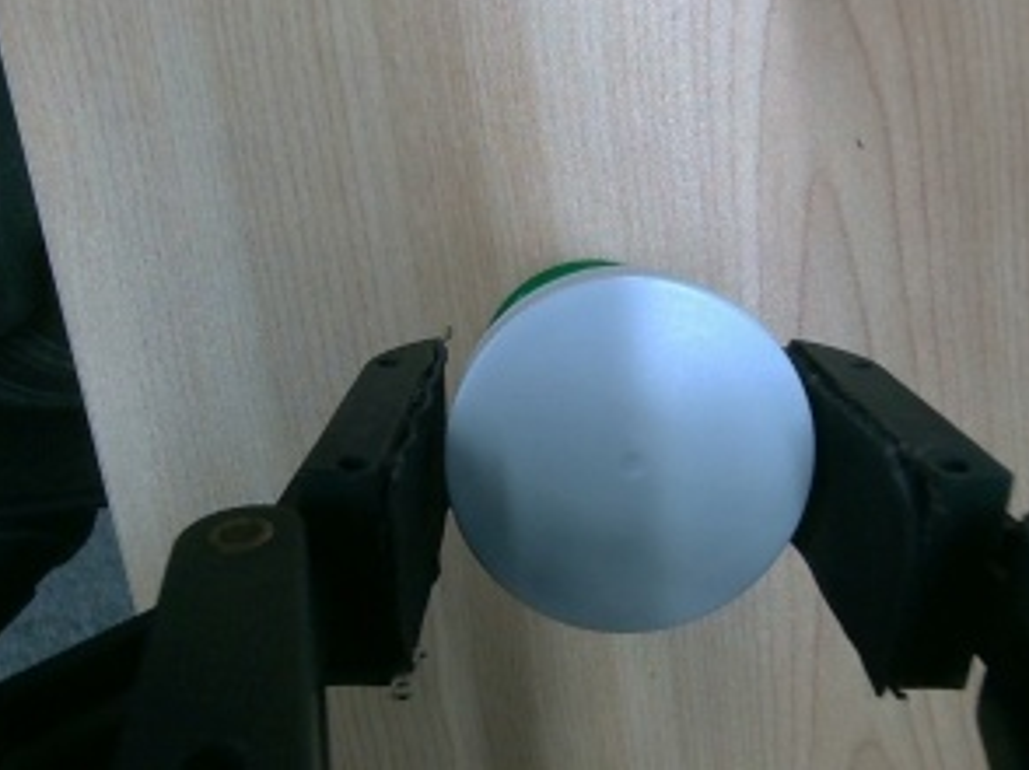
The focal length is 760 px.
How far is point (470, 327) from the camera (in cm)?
13.4
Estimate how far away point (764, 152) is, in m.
0.130
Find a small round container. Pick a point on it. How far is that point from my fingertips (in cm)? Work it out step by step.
Where the fingertips would meet: pixel (608, 393), depth ≈ 11.2 cm
Small round container: pixel (589, 404), depth ≈ 7.7 cm
Forward = object depth - fingertip depth = 7.7 - 11.2 = -3.5 cm
Right of the fingertips ≈ -0.5 cm
Down from the fingertips ≈ -0.1 cm
Straight-line distance = √(forward² + right² + down²) = √((-3.5)² + (-0.5)² + (-0.1)²) = 3.5 cm
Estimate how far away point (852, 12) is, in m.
0.127
